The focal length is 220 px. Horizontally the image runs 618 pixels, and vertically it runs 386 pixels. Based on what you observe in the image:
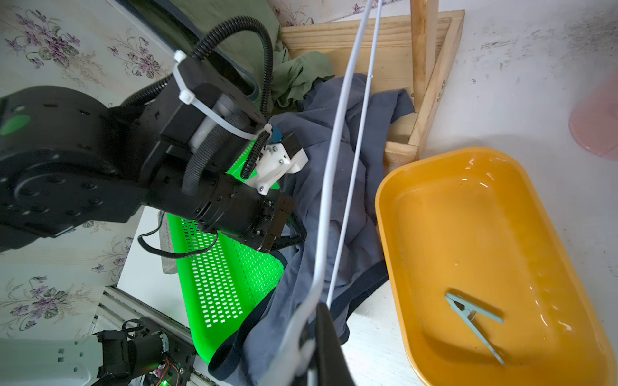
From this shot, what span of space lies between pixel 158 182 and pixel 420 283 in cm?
32.3

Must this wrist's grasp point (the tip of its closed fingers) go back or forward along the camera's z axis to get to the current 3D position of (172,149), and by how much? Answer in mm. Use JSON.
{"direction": "forward", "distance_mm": 52}

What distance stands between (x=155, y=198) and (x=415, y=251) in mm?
316

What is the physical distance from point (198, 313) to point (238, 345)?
0.313ft

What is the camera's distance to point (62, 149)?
0.374 ft

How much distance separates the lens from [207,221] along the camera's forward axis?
0.195 m

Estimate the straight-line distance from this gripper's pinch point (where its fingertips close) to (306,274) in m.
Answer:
0.186

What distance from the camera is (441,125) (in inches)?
13.83

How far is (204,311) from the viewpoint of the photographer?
0.351m

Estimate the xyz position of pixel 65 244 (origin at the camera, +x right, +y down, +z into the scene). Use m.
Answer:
(-0.626, 0.125, 0.551)

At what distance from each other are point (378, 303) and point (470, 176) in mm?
214

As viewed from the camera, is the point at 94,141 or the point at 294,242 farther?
the point at 294,242

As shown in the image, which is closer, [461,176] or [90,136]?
[90,136]

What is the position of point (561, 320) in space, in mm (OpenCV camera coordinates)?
(252, 121, 218)

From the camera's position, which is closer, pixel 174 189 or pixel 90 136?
pixel 90 136

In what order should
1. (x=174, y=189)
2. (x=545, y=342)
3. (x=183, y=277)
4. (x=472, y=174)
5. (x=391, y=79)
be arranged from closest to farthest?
(x=174, y=189) → (x=545, y=342) → (x=472, y=174) → (x=183, y=277) → (x=391, y=79)

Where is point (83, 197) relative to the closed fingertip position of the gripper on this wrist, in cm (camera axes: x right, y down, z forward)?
(-14.1, -4.7, 3.8)

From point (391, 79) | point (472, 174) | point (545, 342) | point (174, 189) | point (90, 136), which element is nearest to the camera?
point (90, 136)

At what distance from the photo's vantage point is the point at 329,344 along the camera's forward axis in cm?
6.9

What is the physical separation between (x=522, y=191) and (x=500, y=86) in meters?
0.184

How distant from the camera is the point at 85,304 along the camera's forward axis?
59.2 cm

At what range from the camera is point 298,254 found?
0.961 feet

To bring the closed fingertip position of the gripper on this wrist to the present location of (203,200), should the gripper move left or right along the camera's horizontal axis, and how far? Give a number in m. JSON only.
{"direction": "left", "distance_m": 0.092}

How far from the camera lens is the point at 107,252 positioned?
62.4 cm

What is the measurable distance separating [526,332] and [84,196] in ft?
1.377

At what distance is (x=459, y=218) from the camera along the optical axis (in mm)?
301

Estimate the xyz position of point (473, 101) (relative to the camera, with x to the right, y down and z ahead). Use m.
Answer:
(0.256, -0.133, 0.341)
